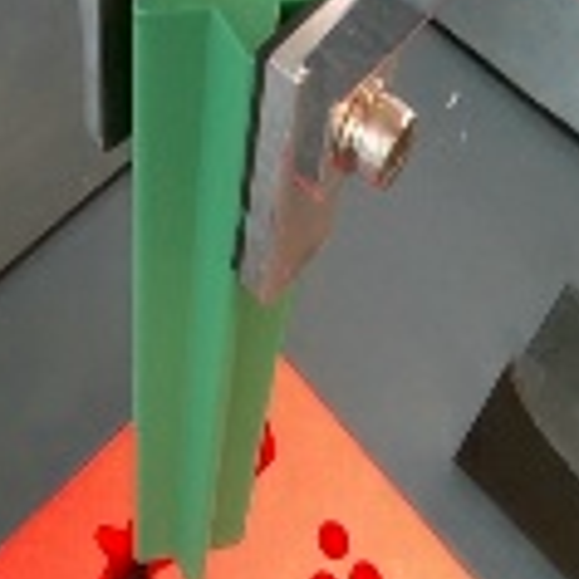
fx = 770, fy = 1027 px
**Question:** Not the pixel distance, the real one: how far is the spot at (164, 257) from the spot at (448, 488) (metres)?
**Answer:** ~0.324 metres

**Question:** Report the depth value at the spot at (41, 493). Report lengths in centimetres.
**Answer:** ~39.8 centimetres

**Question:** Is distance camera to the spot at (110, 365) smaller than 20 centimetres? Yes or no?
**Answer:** No

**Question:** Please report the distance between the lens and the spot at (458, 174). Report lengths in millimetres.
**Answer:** ~568 millimetres

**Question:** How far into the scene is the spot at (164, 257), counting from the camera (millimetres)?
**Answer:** ~159 millimetres

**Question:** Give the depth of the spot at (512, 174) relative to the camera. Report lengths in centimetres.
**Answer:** ~57.7 centimetres

